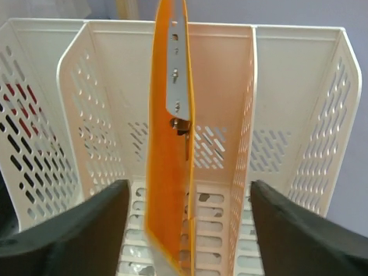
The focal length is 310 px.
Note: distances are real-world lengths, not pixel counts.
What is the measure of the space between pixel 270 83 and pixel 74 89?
196 mm

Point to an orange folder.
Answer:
(168,147)

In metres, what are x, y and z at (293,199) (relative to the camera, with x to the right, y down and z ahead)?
(0.143, 0.080, 0.392)

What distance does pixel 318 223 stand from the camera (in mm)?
89

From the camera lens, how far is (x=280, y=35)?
0.931 feet

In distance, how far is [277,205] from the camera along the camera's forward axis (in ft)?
0.346

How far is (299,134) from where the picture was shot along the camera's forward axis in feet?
1.203

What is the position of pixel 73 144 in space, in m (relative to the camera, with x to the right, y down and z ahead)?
(-0.101, 0.006, 0.284)

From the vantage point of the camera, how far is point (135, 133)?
1.328 feet

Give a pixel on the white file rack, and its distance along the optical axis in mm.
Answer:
[302,114], 345 mm

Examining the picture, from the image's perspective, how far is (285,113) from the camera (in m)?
0.348

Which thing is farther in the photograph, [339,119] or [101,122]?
[101,122]

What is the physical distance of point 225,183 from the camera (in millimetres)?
467

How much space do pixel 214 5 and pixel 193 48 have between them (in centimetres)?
16.7

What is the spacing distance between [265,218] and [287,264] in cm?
2.9

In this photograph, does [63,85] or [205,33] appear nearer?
[63,85]

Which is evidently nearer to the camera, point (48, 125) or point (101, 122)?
point (101, 122)

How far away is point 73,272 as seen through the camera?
82mm

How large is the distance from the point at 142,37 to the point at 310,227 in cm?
26.3
